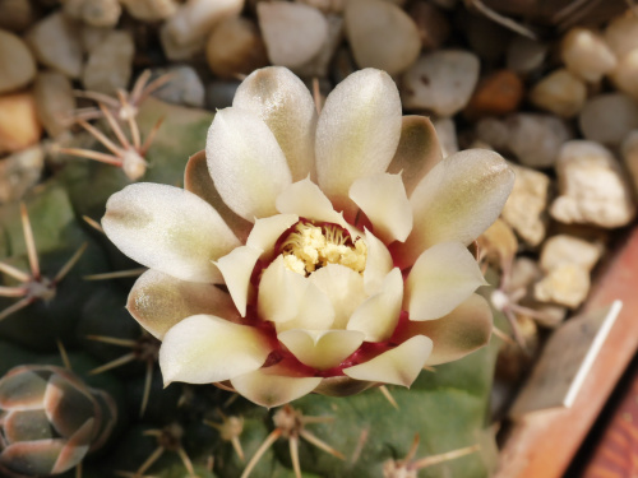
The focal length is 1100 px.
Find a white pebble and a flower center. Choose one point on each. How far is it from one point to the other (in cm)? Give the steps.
White pebble: pixel (440, 82), depth ≈ 19.5 cm
Flower center: pixel (320, 247), depth ≈ 12.6 cm
Gap in the image plane ≈ 3.6 cm
Depth gap = 19.5 − 12.6 = 6.9 cm
Total distance = √(gap in the image plane² + depth gap²) = √(3.6² + 6.9²) = 7.8 cm
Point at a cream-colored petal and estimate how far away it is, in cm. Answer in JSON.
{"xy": [356, 133], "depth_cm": 12.4}
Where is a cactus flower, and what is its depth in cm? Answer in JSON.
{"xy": [313, 244], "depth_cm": 12.6}
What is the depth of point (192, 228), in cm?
12.3
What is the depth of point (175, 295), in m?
0.124
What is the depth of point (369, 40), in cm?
19.5
